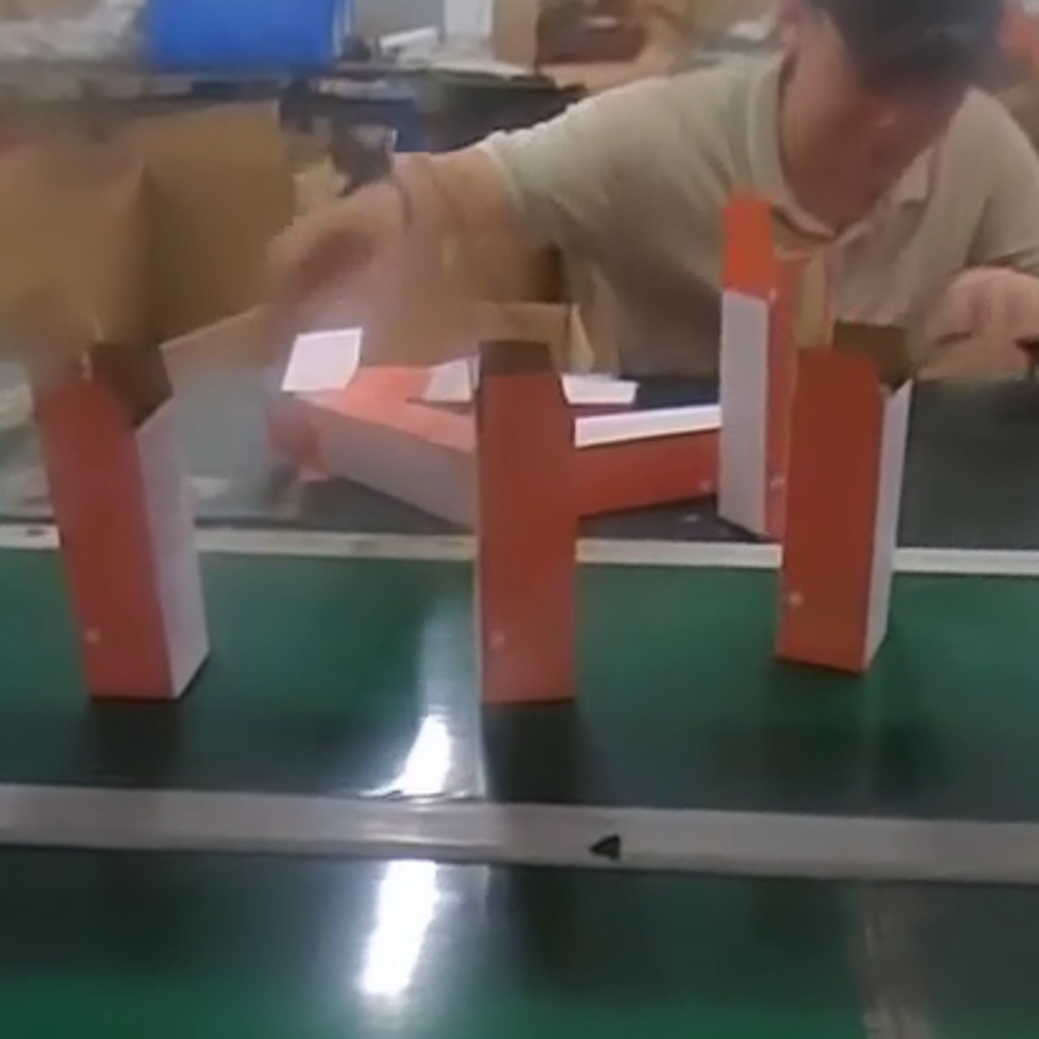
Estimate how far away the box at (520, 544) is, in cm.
85.1
